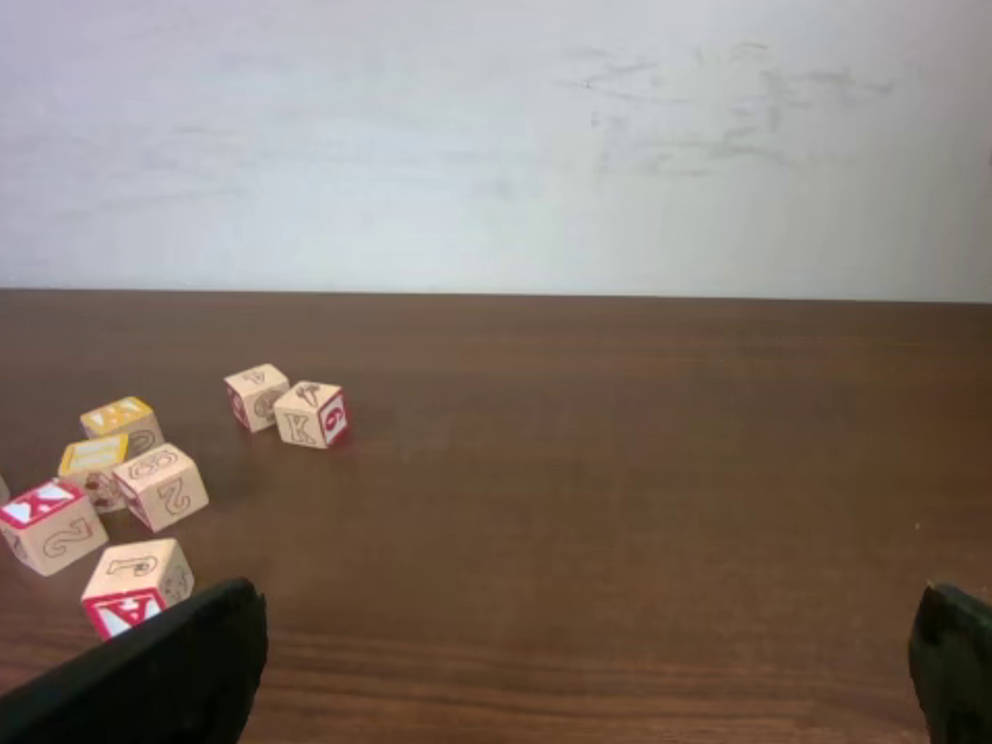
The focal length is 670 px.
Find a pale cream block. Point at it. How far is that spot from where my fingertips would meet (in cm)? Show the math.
Where the fingertips would meet: at (583, 615), depth ≈ 9.5 cm
Pale cream block: at (257, 385), depth ≈ 42.8 cm
Forward = object depth - fingertip depth = 42.8 - 9.5 = 33.3 cm
Right of the fingertips ≈ -21.0 cm
Down from the fingertips ≈ -2.5 cm
Straight-line distance = sqrt(forward^2 + right^2 + down^2) = sqrt(33.3^2 + (-21.0)^2 + (-2.5)^2) = 39.4 cm
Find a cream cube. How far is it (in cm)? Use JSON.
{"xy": [143, 579], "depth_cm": 28.4}
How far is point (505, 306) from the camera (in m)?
0.610
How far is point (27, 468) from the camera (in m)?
0.396
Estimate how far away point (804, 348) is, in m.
0.540
